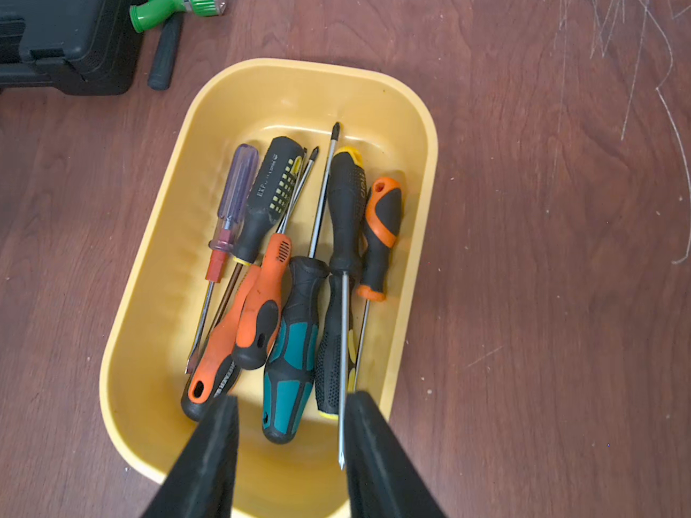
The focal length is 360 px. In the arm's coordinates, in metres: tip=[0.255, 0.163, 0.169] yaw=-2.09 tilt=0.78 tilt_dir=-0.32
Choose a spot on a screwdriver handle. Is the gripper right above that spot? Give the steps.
Screwdriver handle: pixel (291, 361)
Spot straight below the gripper: (336, 368)
Offset right in the picture ≈ -0.029 m
Offset up in the picture ≈ 0.002 m
Picture right, in the arm's axes = (cos(yaw), sin(yaw)) = (cos(-2.09), sin(-2.09)) = (-0.496, -0.868)
Picture up, in the arm's axes = (-sin(yaw), cos(yaw)) = (0.868, -0.496)
Move = offset right × picture right + offset up × picture up = -0.029 × (-0.496, -0.868) + 0.002 × (0.868, -0.496) = (0.016, 0.024) m
New position = tip + move = (0.255, 0.163) + (0.016, 0.024) = (0.271, 0.187) m
Length of the move = √(0.016² + 0.024²) = 0.029 m
Lined up (within 0.02 m)? 0.029 ≥ 0.02, so no
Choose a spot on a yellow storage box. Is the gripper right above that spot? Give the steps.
Yellow storage box: pixel (266, 99)
Spot straight below the gripper: (336, 368)
Offset right in the picture ≈ -0.050 m
Offset up in the picture ≈ 0.178 m
Picture right, in the arm's axes = (cos(yaw), sin(yaw)) = (cos(-2.09), sin(-2.09)) = (-0.496, -0.868)
Picture up, in the arm's axes = (-sin(yaw), cos(yaw)) = (0.868, -0.496)
Move = offset right × picture right + offset up × picture up = -0.050 × (-0.496, -0.868) + 0.178 × (0.868, -0.496) = (0.179, -0.045) m
New position = tip + move = (0.255, 0.163) + (0.179, -0.045) = (0.434, 0.118) m
Length of the move = √(0.179² + (-0.045)²) = 0.185 m
Lined up (within 0.02 m)? 0.185 ≥ 0.02, so no
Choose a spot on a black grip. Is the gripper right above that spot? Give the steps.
Black grip: pixel (348, 192)
Spot straight below the gripper: (336, 368)
Offset right in the picture ≈ 0.010 m
Offset up in the picture ≈ 0.104 m
Picture right, in the arm's axes = (cos(yaw), sin(yaw)) = (cos(-2.09), sin(-2.09)) = (-0.496, -0.868)
Picture up, in the arm's axes = (-sin(yaw), cos(yaw)) = (0.868, -0.496)
Move = offset right × picture right + offset up × picture up = 0.010 × (-0.496, -0.868) + 0.104 × (0.868, -0.496) = (0.085, -0.060) m
New position = tip + move = (0.255, 0.163) + (0.085, -0.060) = (0.340, 0.103) m
Length of the move = √(0.085² + (-0.060)²) = 0.104 m
Lined up (within 0.02 m)? 0.104 ≥ 0.02, so no
